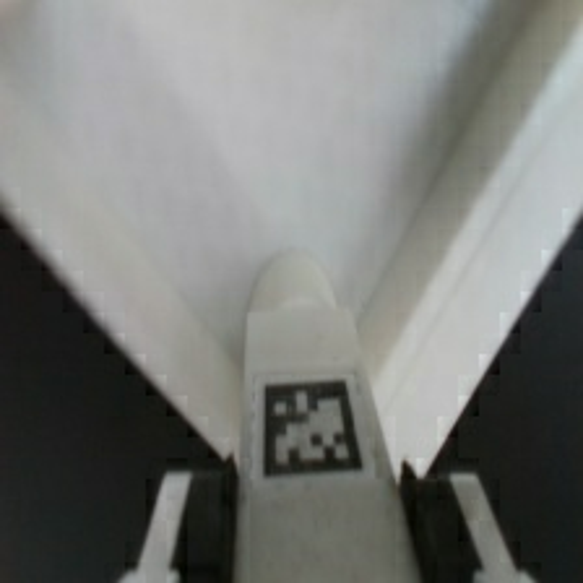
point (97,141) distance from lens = 13.0 cm
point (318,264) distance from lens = 14.5 cm
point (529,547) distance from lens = 18.9 cm
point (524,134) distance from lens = 11.8 cm
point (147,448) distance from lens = 15.8 cm
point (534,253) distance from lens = 12.5 cm
